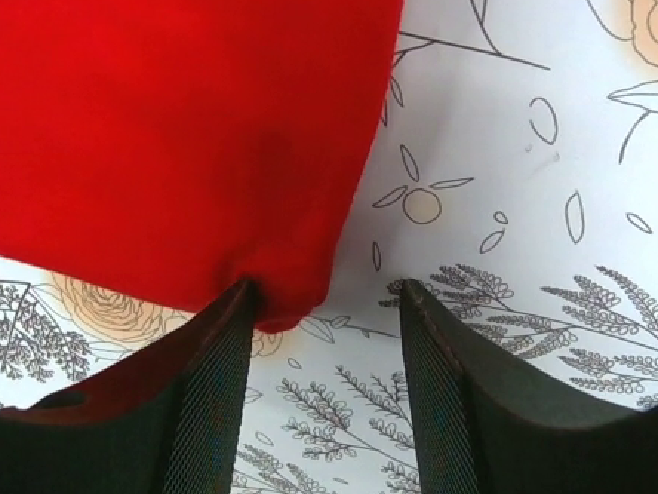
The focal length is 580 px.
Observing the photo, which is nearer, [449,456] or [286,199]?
[449,456]

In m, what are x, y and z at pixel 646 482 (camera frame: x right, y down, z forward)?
(0.021, 0.016, 0.039)

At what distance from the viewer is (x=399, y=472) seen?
0.619ft

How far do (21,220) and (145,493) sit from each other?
117 millimetres

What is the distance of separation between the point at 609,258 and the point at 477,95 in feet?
0.165

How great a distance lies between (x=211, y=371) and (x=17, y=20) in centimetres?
9.4

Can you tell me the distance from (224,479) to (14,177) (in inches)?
3.82

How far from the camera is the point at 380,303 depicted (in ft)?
0.514

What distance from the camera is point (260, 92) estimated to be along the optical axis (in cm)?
12.7

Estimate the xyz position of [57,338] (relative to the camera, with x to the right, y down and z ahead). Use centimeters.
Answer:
(-9.0, 3.0, 19.3)

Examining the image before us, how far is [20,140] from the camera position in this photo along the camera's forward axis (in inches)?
5.70

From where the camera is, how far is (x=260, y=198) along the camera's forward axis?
14.1 cm

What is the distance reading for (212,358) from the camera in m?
0.098

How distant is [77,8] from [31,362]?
0.423ft

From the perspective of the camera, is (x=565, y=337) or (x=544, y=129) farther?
(x=565, y=337)

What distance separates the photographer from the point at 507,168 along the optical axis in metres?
0.130

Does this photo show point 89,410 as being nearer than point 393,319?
Yes

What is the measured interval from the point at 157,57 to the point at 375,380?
10.5 cm

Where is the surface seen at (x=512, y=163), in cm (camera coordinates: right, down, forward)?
(4.1, -1.9, 12.9)

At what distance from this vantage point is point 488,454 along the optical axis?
6.5cm

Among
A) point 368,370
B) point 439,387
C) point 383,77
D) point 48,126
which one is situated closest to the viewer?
point 439,387

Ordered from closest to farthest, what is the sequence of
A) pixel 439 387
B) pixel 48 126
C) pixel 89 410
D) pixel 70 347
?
pixel 89 410 < pixel 439 387 < pixel 48 126 < pixel 70 347

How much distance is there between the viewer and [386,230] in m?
0.145
